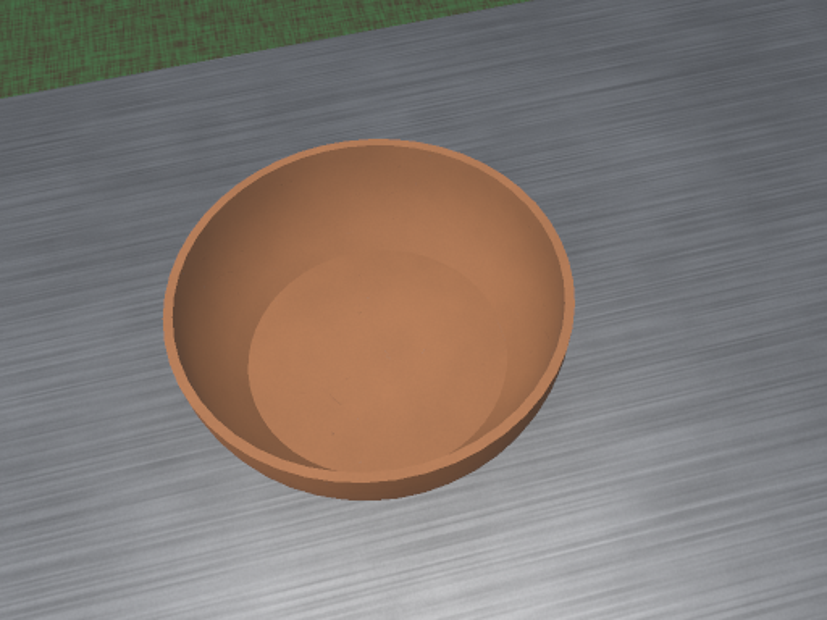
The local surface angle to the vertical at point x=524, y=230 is 7 degrees.
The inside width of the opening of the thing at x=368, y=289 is 4.5 inches.
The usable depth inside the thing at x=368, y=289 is 1.5 inches.
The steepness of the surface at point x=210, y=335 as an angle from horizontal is 63 degrees.
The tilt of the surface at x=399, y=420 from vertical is 90 degrees.
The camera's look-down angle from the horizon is 57 degrees.
